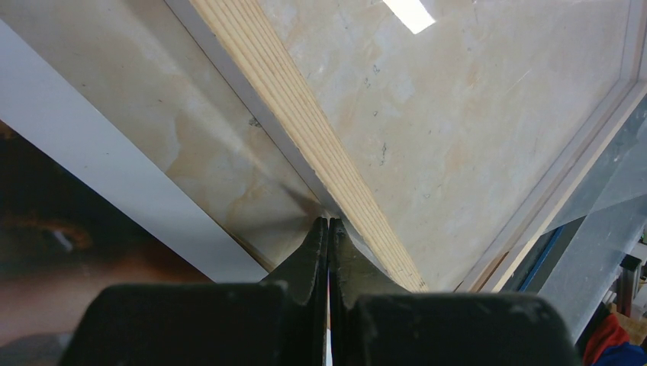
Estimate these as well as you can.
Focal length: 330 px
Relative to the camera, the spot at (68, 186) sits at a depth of 8.8 centimeters.
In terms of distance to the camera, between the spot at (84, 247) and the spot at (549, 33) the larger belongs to the spot at (549, 33).
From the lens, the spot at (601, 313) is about 93.4 centimeters away.
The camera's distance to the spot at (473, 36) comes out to 17.2 centimeters.
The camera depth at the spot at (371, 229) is 14.6 centimeters.
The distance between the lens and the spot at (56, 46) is 8.0 centimeters.
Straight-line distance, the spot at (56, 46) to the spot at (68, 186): 3.6 centimeters.
